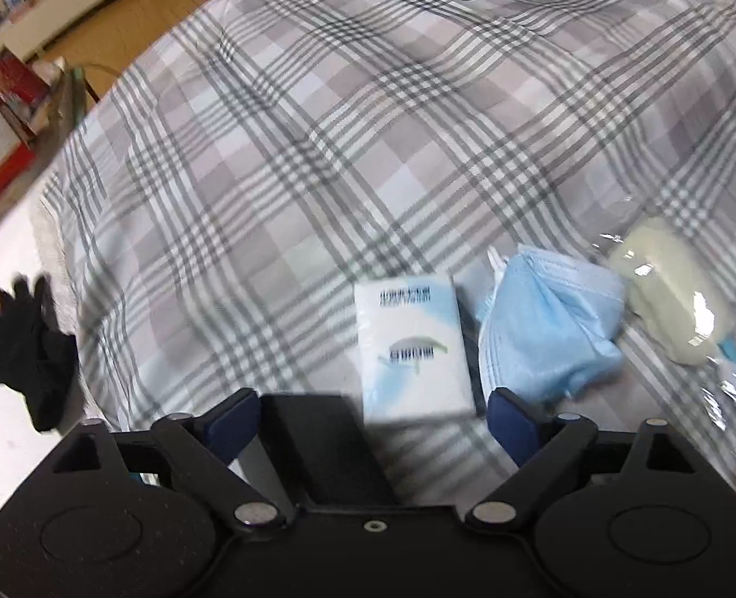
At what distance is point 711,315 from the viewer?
0.161m

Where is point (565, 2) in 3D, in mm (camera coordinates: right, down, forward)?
(180, -273, 264)

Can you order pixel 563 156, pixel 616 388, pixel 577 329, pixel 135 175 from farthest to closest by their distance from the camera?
pixel 135 175 → pixel 563 156 → pixel 616 388 → pixel 577 329

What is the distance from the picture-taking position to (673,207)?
212mm

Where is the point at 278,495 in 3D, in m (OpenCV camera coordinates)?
(-0.033, 0.071, 0.133)

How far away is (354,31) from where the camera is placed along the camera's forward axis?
0.898ft

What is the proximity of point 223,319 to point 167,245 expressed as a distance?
7.5cm

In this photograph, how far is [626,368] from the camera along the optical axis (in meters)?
0.184

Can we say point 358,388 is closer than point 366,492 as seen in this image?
No

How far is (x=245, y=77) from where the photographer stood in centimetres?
29.0

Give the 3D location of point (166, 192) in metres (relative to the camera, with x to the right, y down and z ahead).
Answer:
(-0.146, -0.077, 0.260)

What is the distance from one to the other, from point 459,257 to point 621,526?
17.9cm

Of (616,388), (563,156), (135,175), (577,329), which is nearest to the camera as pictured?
(577,329)

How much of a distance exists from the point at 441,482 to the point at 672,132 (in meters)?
0.283

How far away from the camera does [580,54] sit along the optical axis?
22.4 centimetres

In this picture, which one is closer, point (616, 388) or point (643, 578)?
point (643, 578)

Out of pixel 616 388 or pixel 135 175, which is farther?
pixel 135 175

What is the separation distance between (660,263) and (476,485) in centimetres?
15.0

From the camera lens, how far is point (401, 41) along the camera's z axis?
0.874 ft

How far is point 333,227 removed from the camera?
23.1 cm

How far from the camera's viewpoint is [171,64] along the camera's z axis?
31.7 centimetres

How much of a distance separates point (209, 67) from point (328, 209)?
8.20 inches

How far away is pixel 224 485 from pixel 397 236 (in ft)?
0.588
